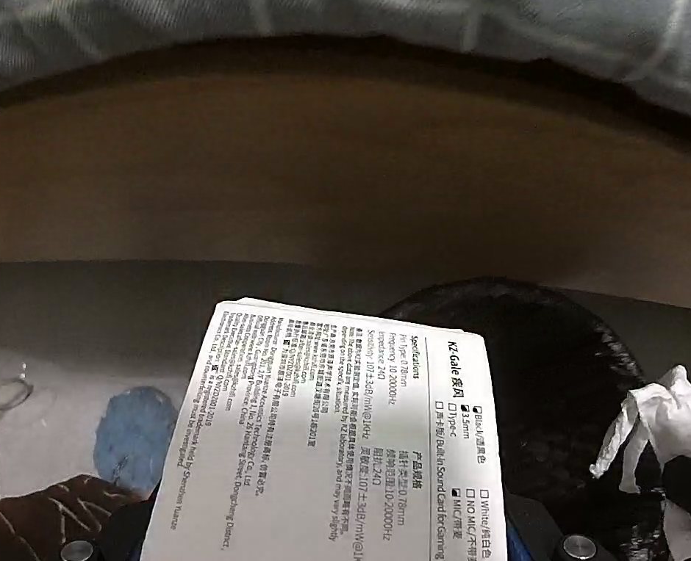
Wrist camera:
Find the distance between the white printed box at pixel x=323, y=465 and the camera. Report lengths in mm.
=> Maybe 81 millimetres.
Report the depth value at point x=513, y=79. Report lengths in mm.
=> Roughly 134 millimetres from the viewpoint.
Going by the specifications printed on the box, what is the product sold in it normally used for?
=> Listening to audio
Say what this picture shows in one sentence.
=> A white box printed with English and Chinese product details is held up close to the camera, with a dark round bin-like shape, crumpled white material and a blue object behind it.
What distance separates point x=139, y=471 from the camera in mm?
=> Roughly 415 millimetres from the viewpoint.
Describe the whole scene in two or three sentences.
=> A white box covered in small printed text is at the bottom centre, tilted so that its writing runs sideways. Behind it are a large dark round shape that looks like a lined bin, a crumpled white piece of material on the right and a blue object on the left. A brown panel runs across the upper part of the view, with grey patterned fabric along the top edge.
